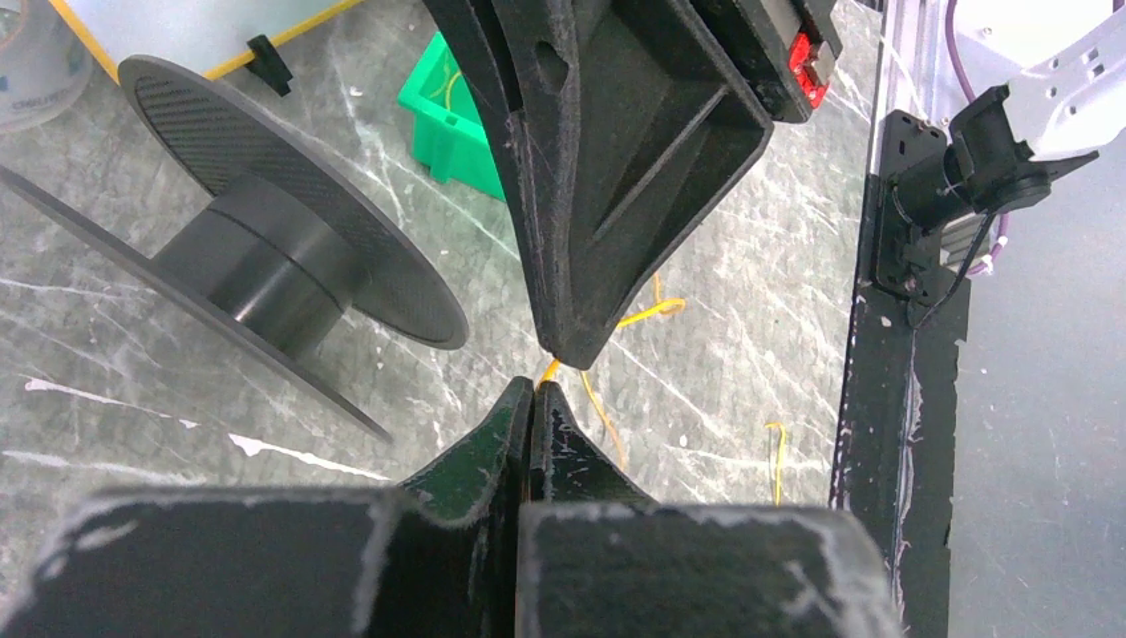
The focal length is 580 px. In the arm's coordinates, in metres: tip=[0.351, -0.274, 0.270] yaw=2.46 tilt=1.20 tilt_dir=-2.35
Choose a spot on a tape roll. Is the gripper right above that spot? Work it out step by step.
Tape roll: at (44, 56)
Spot straight below the gripper: (458, 454)
Offset right in the picture ≈ -0.267 m
Offset up in the picture ≈ 0.224 m
Picture right, in the arm's axes = (cos(yaw), sin(yaw)) = (cos(2.46), sin(2.46)) = (-0.777, 0.630)
Picture up, in the arm's axes = (-sin(yaw), cos(yaw)) = (-0.630, -0.777)
Move = offset right · picture right + offset up · picture up = -0.267 · (-0.777, 0.630) + 0.224 · (-0.630, -0.777) = (0.066, -0.342) m
Goal = tip + move = (0.351, -0.274) + (0.066, -0.342) = (0.417, -0.616) m
Distance to move = √(0.066² + (-0.342)²) = 0.348 m
Lined up (within 0.02 m)? 0.348 ≥ 0.02, so no
